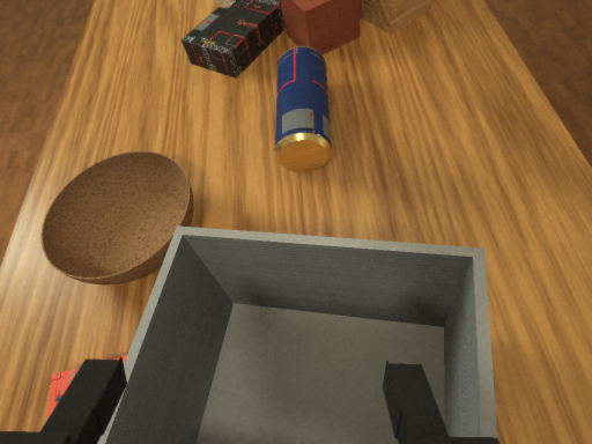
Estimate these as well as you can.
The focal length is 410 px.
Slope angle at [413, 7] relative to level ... 90 degrees
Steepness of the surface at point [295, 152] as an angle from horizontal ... 90 degrees
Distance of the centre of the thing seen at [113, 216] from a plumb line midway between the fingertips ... 239 mm
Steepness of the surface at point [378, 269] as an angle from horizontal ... 90 degrees
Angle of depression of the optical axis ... 56 degrees
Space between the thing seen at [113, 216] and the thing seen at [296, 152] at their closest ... 82 mm
